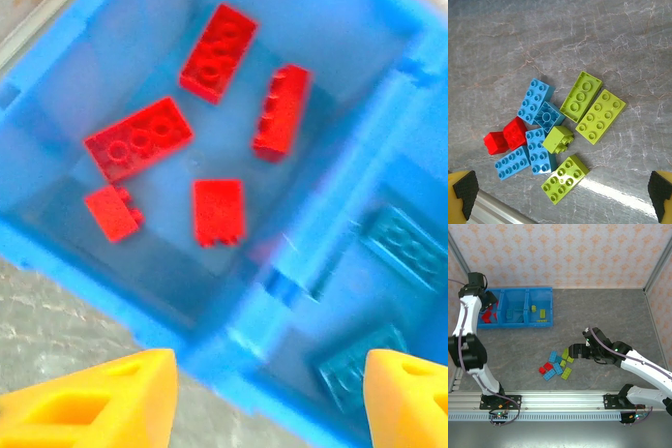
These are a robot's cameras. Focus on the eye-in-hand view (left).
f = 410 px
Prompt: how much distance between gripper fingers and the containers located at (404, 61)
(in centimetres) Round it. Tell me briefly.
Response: Distance from the claw tips to the containers located at (404, 61) is estimated at 19 cm.

